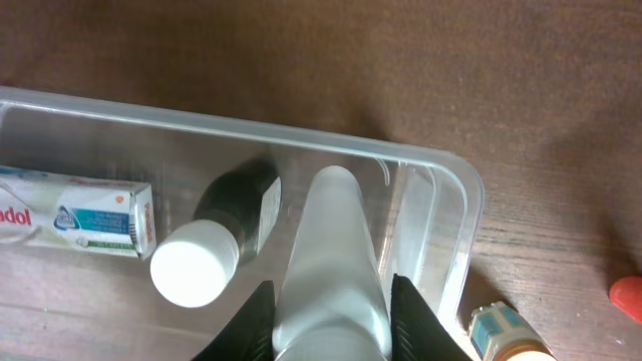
**Question:** What depth does the camera see the surface at (x=129, y=60) at? Use a full sentence.
**Answer:** The surface at (x=129, y=60) has a depth from the camera of 21.6 cm.

**Question:** What depth does the camera see the surface at (x=516, y=21) at? Use a full sentence.
**Answer:** The surface at (x=516, y=21) has a depth from the camera of 20.5 cm.

**Question:** What depth does the camera see the surface at (x=96, y=314) at? Use a full sentence.
**Answer:** The surface at (x=96, y=314) has a depth from the camera of 26.9 cm.

**Question:** What depth does the camera see the surface at (x=54, y=279) at? Use a full sentence.
**Answer:** The surface at (x=54, y=279) has a depth from the camera of 26.1 cm.

**Question:** What depth does the camera see the surface at (x=330, y=289) at? Use a full sentence.
**Answer:** The surface at (x=330, y=289) has a depth from the camera of 8.3 cm.

**Question:** What depth does the camera see the surface at (x=155, y=271) at? Use a full sentence.
**Answer:** The surface at (x=155, y=271) has a depth from the camera of 12.3 cm.

